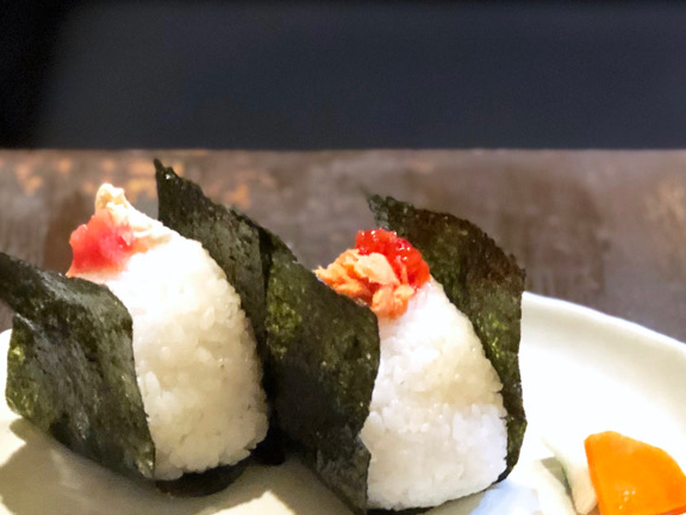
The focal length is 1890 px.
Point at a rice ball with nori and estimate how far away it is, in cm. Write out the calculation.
Pixel: (179, 336)
Opposite edges: (107, 185), (236, 461)
Size in the image = √((236 − 107)² + (461 − 185)²) = 305 px
True size ≈ 8.1 cm
Distance = focal length × true size / size in the image = 1890 × 8.1 / 305 = 50.2 cm
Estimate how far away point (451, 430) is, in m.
0.50
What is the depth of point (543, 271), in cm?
62.8
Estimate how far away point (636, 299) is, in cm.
61.3
